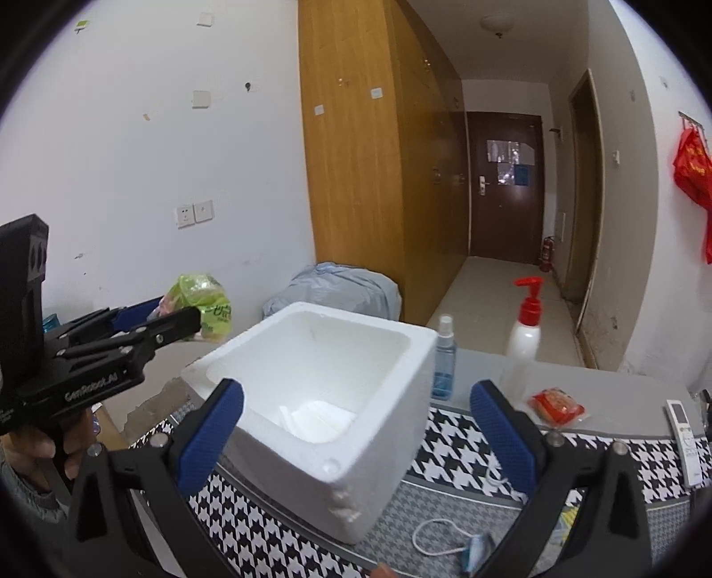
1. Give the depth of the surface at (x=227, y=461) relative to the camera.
about 28.6 cm
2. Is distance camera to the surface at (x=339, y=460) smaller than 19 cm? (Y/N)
Y
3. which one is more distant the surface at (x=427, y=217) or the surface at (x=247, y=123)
the surface at (x=427, y=217)
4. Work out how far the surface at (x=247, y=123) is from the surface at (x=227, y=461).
about 136.2 cm
